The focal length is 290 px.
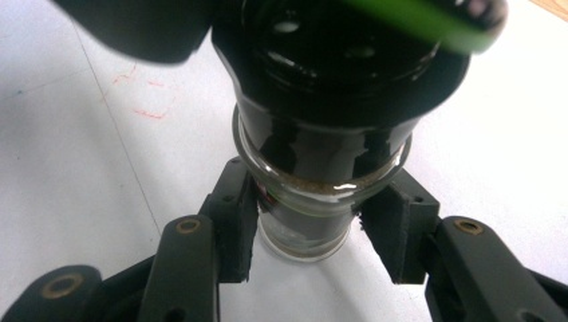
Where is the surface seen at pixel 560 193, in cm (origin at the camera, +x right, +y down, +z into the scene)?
(13.5, 1.6, 14.0)

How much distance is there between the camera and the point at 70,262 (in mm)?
126

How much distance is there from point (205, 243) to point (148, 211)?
0.089 m

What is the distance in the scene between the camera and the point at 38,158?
0.498 feet

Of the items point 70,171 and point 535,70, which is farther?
point 535,70

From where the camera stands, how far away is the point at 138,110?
167 mm

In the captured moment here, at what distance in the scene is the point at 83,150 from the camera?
0.154 m

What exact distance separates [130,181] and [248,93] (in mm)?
123

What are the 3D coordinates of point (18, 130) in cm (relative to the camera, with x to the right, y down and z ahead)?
(-14.7, -1.7, 16.1)

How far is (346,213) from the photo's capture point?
0.076m

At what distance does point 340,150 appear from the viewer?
0.171 feet

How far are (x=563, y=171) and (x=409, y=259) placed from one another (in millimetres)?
131

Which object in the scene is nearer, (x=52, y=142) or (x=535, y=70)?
(x=52, y=142)

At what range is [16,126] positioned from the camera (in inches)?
6.37

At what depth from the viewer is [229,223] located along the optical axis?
73 millimetres

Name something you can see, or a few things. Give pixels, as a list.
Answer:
- small glass jar [315,201]

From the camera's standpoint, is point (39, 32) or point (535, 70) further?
point (39, 32)

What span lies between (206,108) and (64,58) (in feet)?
0.350
